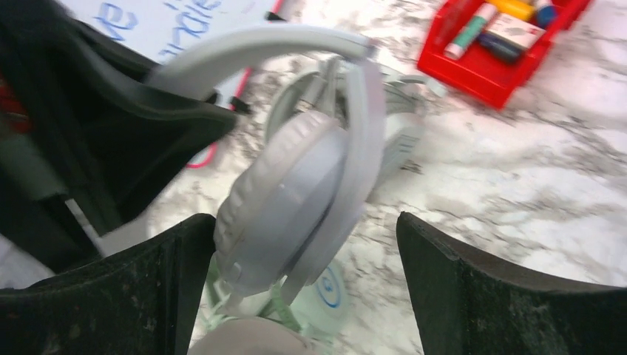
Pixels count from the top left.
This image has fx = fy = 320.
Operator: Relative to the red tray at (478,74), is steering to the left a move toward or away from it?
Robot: away from
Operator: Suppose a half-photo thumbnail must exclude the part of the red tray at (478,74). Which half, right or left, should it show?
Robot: left
